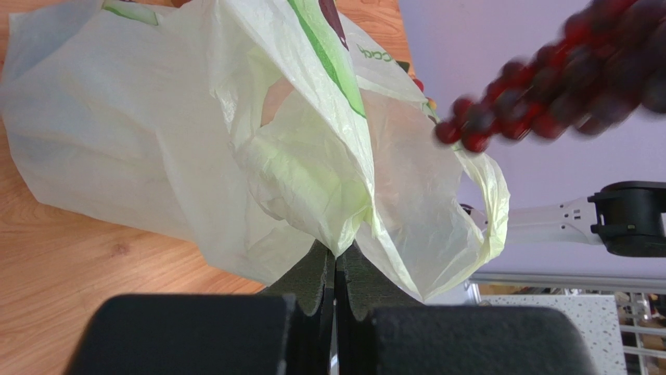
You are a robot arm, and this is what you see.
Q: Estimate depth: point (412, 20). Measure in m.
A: Roughly 0.860 m.
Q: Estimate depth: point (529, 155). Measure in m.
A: Roughly 0.813 m.
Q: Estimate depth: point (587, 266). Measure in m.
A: Roughly 0.803 m.
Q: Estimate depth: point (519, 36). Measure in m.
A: Roughly 0.750 m.
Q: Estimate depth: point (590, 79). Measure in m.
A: Roughly 0.177 m.
